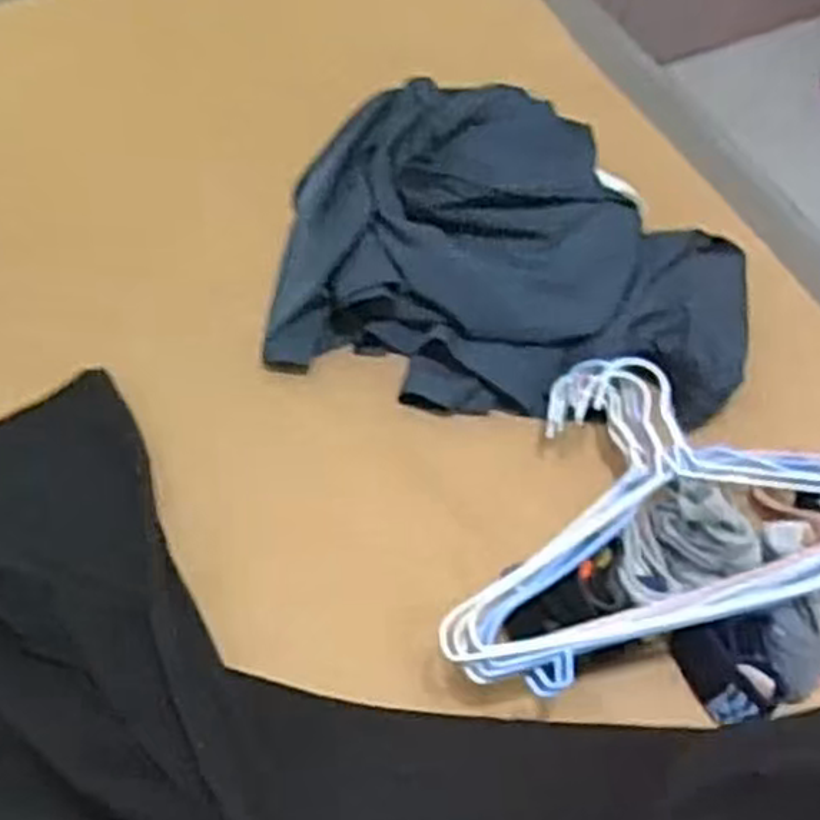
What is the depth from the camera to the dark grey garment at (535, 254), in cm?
85.1
